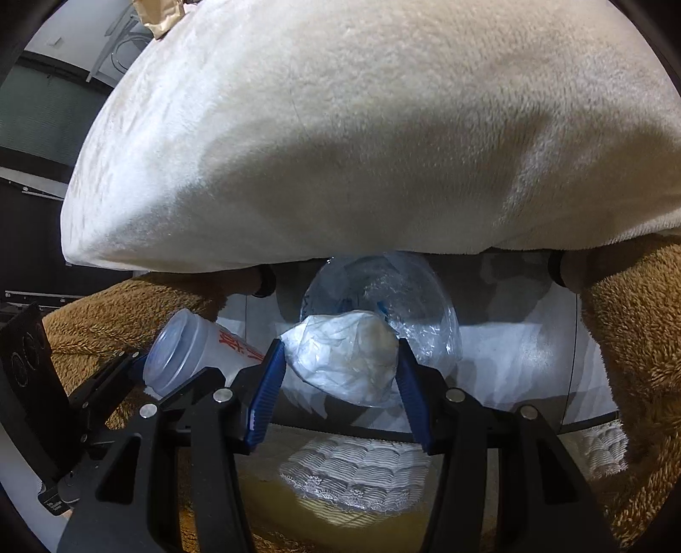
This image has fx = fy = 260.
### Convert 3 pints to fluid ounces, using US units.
48 US fluid ounces

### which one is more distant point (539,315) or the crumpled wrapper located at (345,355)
Point (539,315).

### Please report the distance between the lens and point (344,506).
23.4 cm.

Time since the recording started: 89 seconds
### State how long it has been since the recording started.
It has been 89 seconds since the recording started.

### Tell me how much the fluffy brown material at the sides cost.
The photo can't show what the fluffy brown material cost.

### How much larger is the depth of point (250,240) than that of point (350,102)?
11.1 cm.

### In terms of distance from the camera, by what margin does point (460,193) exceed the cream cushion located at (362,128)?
2.5 cm.

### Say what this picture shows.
A black gripper with blue-sided fingertips holds a crumpled white item above clear plastic, with a large cream plush surface above, fluffy brown material at the sides and a translucent cup-like container on the left.

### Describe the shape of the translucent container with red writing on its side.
It is roughly cylindrical, like a cup.

